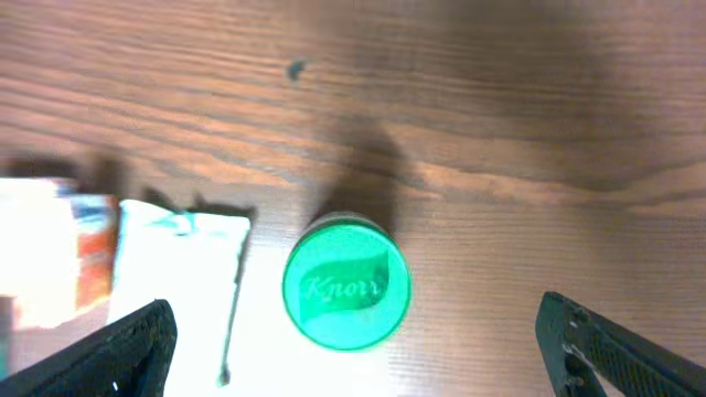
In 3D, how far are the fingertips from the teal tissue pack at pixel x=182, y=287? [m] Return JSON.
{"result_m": 0.182}
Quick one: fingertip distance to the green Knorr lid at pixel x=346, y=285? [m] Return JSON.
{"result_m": 0.083}
